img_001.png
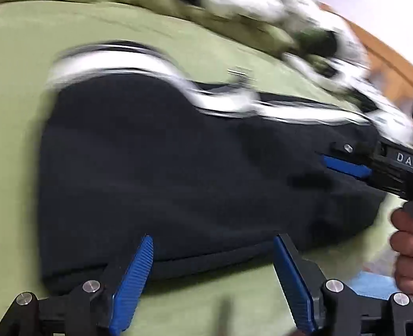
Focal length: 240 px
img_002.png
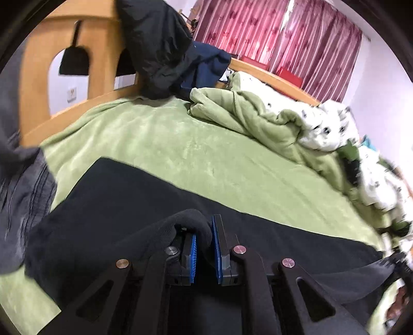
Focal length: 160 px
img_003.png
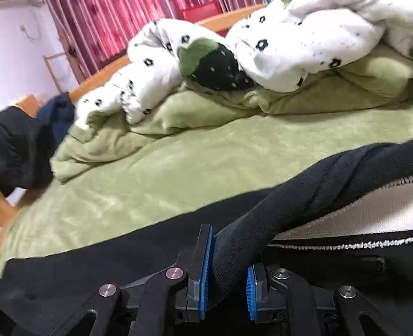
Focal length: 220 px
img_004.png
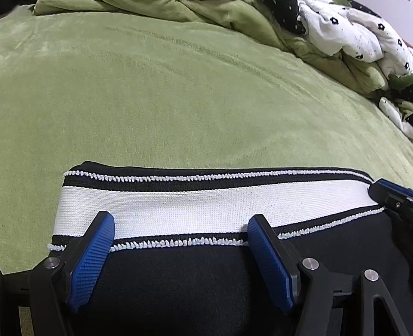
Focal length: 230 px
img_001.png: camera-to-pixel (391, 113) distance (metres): 0.867
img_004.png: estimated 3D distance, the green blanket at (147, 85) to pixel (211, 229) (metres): 0.203
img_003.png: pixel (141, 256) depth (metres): 0.272
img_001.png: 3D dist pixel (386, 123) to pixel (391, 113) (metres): 0.146
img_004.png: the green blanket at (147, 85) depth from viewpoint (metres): 0.258
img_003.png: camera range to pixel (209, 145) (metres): 0.458
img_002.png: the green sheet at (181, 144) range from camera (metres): 0.381
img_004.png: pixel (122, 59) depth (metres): 0.289
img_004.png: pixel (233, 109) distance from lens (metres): 0.274
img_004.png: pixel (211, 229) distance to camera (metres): 0.122
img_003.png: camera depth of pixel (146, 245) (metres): 0.282
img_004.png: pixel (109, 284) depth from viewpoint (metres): 0.088
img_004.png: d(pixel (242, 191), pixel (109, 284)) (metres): 0.096
